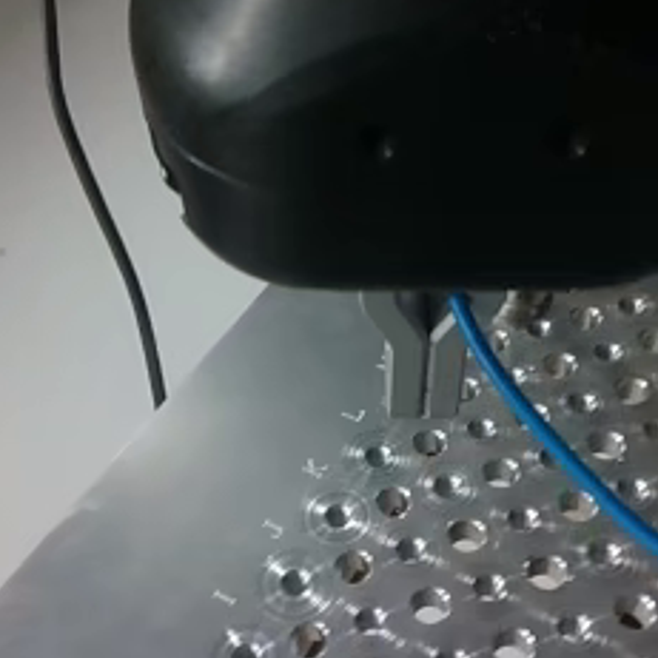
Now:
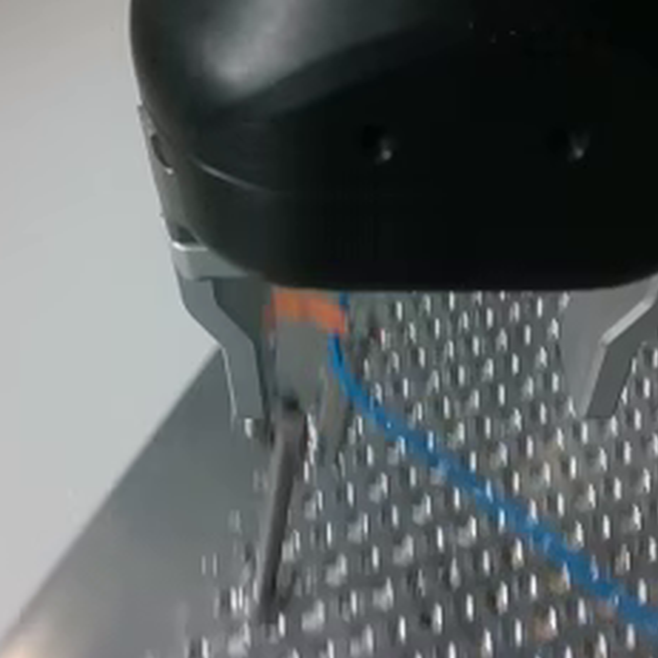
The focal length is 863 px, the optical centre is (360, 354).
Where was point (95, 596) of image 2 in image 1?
[319, 313]
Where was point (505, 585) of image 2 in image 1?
out of view
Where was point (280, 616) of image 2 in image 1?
[545, 327]
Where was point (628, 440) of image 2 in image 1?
out of view
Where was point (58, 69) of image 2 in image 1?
out of view
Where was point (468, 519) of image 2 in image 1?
out of view
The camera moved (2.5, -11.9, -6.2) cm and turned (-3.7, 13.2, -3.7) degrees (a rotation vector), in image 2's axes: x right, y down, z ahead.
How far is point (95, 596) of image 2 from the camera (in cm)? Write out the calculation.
In image 1: (319, 313)
Lens distortion: small
Corrected for the turn = (319, 313) rotated by (3.7, -13.2, 3.7) degrees = (118, 245)
Parallax in y = 245 − 596 = -351 px
Pixels from centre = 245 − 354 = -109 px
Depth = (focal length × move down − pixels from centre × move ahead) / parallax = (863 × (-11.9) − (-109) × (-6.2)) / (-351) = (-10269.7 − 675.8) / (-351) = -10945.5 / (-351) = 31.2 cm
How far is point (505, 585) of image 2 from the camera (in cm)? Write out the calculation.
In image 1: out of view, so can't triangulate
Depth by eye ≈ 33.9 cm
